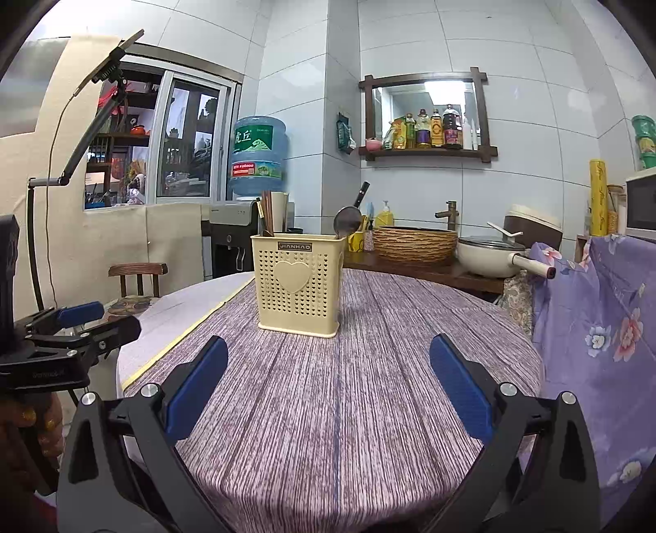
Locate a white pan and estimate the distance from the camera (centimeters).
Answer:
(492,254), 71.8 centimeters

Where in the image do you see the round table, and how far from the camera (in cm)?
(328,410), 22.6 cm

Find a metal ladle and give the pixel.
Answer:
(347, 219)

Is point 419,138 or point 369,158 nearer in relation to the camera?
point 419,138

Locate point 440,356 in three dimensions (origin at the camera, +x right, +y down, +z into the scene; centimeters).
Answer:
(4.9, 4.1, 9.8)

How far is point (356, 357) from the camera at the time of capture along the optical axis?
330mm

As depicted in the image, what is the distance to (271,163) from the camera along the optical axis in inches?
41.85

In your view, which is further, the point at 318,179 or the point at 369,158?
the point at 369,158

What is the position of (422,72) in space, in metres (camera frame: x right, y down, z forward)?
(0.555, -1.133, 1.088)

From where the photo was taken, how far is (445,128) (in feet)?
3.380

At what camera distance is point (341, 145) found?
1147mm

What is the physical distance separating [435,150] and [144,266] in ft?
4.579

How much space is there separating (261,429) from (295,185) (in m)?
1.133

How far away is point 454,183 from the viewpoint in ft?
3.771

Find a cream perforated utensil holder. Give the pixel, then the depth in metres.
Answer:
(297, 279), 0.374 metres

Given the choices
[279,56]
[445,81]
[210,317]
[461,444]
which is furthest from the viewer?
[279,56]

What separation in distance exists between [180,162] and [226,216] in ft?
1.340

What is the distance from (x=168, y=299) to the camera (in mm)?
496

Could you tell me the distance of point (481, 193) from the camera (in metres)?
1.083

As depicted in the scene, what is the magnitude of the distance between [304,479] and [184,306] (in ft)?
1.450

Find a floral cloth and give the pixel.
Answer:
(595,328)

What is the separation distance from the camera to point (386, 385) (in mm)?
266
